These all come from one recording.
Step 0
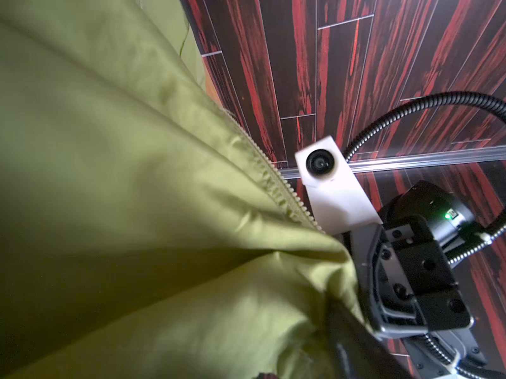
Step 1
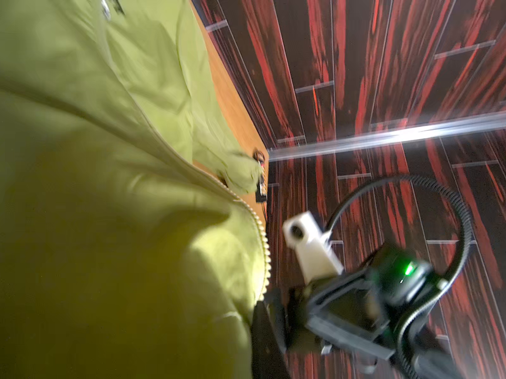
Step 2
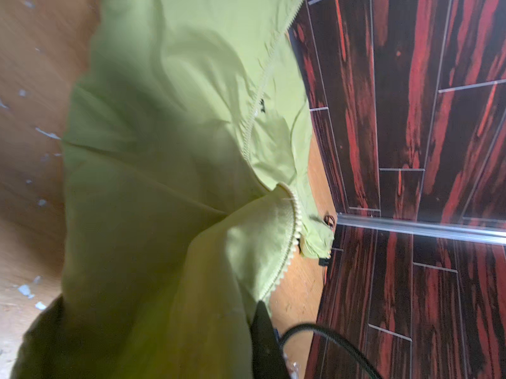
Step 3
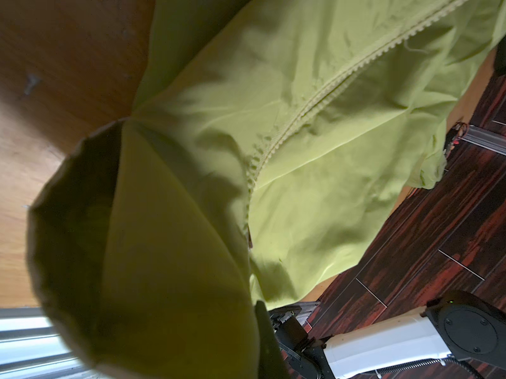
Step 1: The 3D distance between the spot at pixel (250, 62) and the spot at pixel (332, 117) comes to 33.4 centimetres.
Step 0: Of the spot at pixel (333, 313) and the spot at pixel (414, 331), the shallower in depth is the spot at pixel (333, 313).
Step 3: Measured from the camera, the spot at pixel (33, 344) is 14.0 centimetres away.
